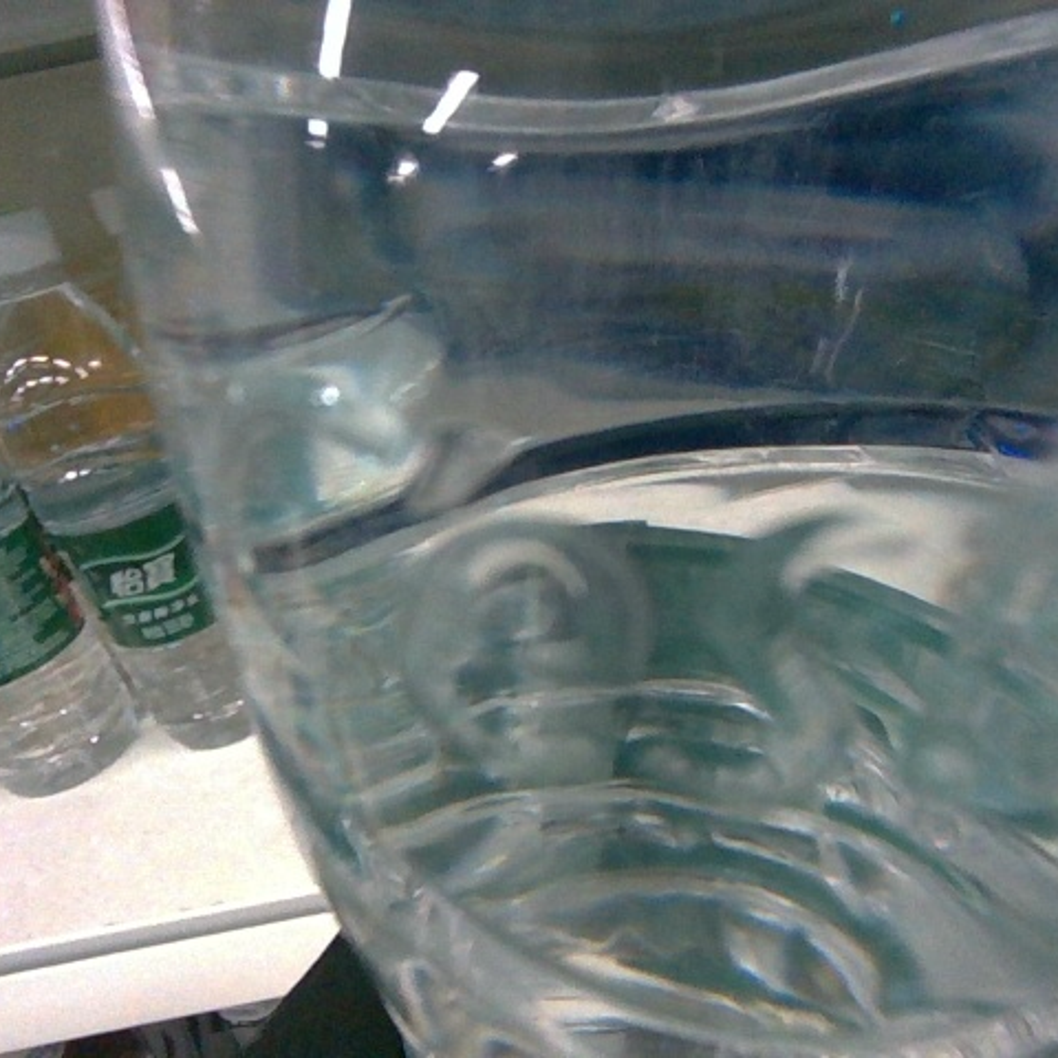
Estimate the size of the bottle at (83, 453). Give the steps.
Real size ~ 21.9 cm
Opposite edges: (6, 212), (175, 739)
Size in pixels = sqrt((175 - 6)**2 + (739 - 212)**2) = 553 px
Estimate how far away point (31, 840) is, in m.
0.354
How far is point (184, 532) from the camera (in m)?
0.337
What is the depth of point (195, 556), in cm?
34.3
